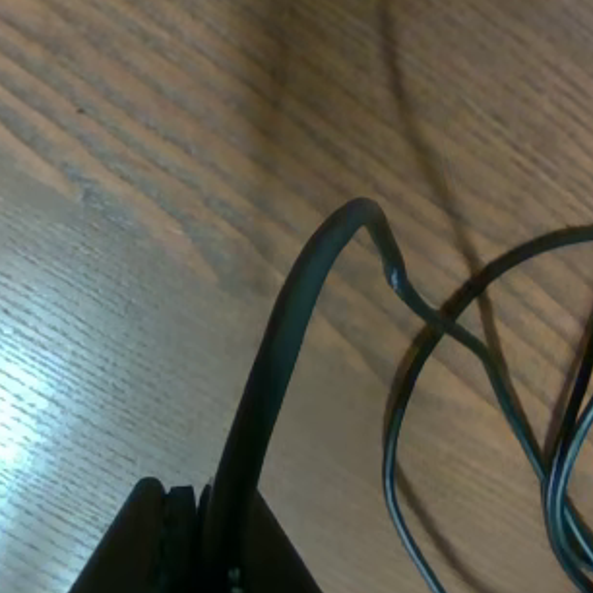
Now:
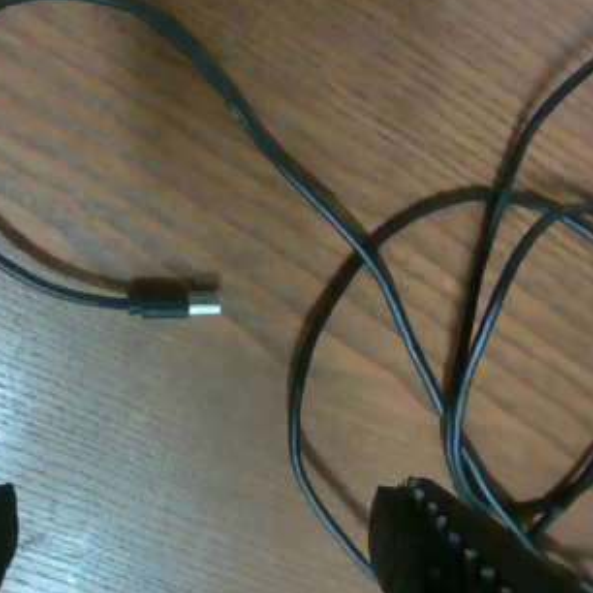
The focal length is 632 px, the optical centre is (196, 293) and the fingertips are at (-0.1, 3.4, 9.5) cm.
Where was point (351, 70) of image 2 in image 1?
[493, 93]
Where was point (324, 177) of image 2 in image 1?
[451, 199]
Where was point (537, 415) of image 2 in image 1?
out of view
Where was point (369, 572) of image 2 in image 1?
out of view
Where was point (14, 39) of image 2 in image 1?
[162, 33]
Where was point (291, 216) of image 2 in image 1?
[412, 235]
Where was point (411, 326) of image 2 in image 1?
[523, 362]
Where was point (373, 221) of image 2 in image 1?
[495, 249]
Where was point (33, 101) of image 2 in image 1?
[173, 95]
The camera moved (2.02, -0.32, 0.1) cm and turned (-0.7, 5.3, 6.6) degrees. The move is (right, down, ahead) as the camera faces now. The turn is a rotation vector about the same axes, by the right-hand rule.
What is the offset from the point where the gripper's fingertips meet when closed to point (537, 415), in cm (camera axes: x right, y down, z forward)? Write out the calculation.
In image 1: out of view, so can't triangulate
Depth ~ 28.2 cm
Right of the camera ~ 15.4 cm
Down from the camera ~ 5.5 cm
Offset = (right, down, depth) - fingertips = (15.4, 5.5, 28.2) - (-0.1, 3.4, 9.5) = (15.5, 2.1, 18.7) cm
Is that point where the fingertips would close? no
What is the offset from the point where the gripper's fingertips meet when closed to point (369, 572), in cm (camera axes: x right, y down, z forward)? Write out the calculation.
In image 1: out of view, so can't triangulate
Depth ~ 26.5 cm
Right of the camera = (x - centre x) * depth / focal length = (369 - 196) * 26.5 / 632 = 7.3 cm
Down from the camera = (y - centre y) * depth / focal length = (572 - 293) * 26.5 / 632 = 11.7 cm
Offset = (right, down, depth) - fingertips = (7.3, 11.7, 26.5) - (-0.1, 3.4, 9.5) = (7.4, 8.3, 17.0) cm
Is that point where the fingertips would close? no
